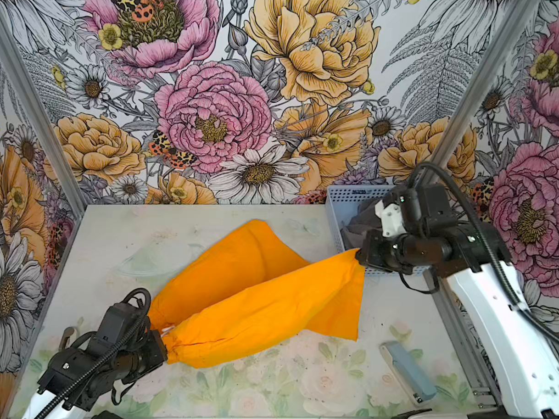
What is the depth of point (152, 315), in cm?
93.8
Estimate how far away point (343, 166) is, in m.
1.147
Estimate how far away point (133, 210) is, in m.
1.238
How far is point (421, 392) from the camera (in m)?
0.783
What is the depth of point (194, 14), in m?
0.822
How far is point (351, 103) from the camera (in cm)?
98.3
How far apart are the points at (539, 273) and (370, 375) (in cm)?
43.8
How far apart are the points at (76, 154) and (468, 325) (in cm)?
128.7
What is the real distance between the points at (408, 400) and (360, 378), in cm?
11.3
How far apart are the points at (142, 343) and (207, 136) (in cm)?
65.6
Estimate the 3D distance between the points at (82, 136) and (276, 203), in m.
0.674
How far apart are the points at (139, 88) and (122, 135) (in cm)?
16.5
